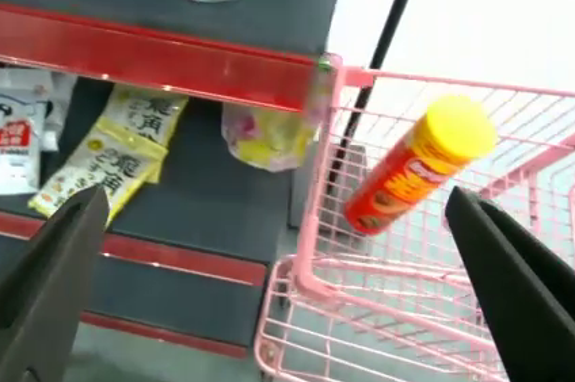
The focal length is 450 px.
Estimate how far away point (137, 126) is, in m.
0.728
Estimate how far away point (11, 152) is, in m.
0.687
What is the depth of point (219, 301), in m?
1.026
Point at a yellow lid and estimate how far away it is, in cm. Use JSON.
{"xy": [461, 128], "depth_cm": 40.8}
